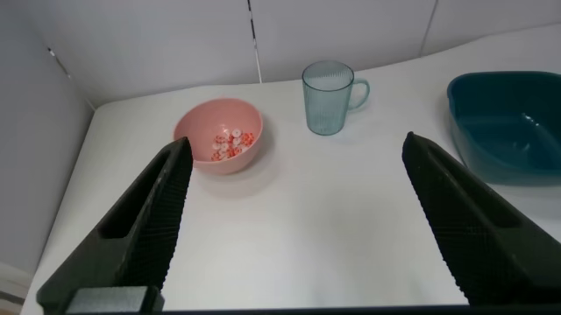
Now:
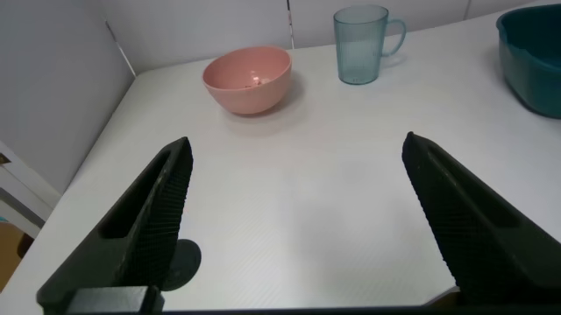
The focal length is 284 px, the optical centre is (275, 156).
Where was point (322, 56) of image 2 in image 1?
[289, 94]
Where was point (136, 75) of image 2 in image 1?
[95, 108]
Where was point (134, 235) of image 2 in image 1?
on the gripper
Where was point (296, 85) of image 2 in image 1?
[267, 132]
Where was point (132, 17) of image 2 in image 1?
[85, 50]
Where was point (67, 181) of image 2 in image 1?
[38, 258]
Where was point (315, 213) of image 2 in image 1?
[295, 291]
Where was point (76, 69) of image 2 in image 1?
[31, 127]
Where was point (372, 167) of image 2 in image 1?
[342, 237]
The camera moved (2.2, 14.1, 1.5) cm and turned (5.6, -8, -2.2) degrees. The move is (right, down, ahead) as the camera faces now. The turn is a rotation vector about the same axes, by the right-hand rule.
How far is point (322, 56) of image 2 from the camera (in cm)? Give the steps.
Match in image 1: (289, 94)
Lens distortion: small
Without the rotation = (289, 94) rotated by (-5.6, 8, 2.2) degrees = (331, 123)
Disparity in y = 123 - 56 = 67 px
Pixels from centre = 123 - 156 = -33 px
Depth = (focal length * move down - pixels from centre * move ahead) / disparity = (284 * 14.1 - (-33) * 1.5) / 67 = (4004.4 - (-49.5)) / 67 = 4053.9 / 67 = 60.5 cm
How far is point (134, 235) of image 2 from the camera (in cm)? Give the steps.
Match in image 1: it moves with the camera, so can't triangulate
Depth by eye ≈ 7.4 cm
